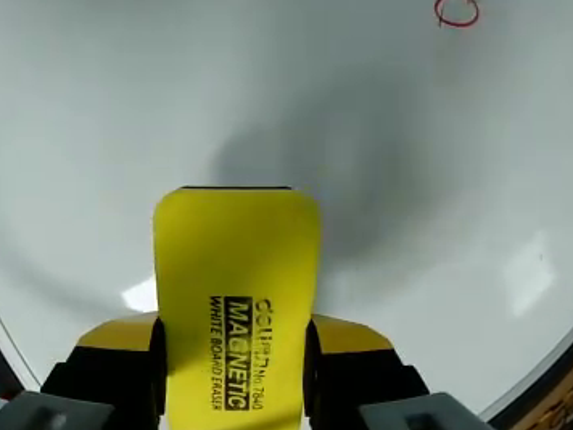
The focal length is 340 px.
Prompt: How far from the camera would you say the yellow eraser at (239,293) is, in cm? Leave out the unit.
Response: 9.3

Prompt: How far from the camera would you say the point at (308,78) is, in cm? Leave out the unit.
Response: 15.6

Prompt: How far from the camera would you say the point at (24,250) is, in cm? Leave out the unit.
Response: 15.3

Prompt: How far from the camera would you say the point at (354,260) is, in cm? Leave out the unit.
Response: 16.8

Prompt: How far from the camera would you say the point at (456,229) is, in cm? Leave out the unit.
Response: 17.2

